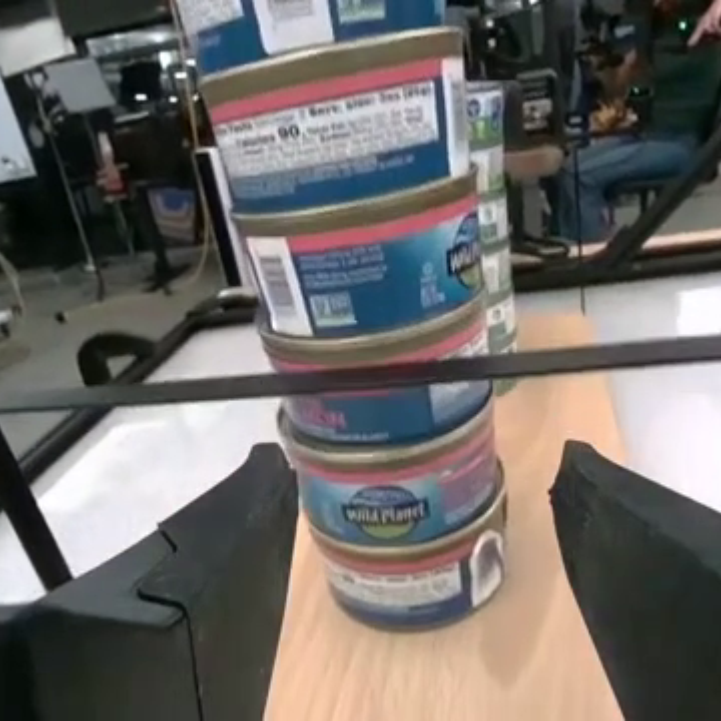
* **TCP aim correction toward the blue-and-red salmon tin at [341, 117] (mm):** left: 17 and up: 60
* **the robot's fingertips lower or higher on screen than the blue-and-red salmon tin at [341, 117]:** lower
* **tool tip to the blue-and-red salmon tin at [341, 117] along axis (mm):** 100
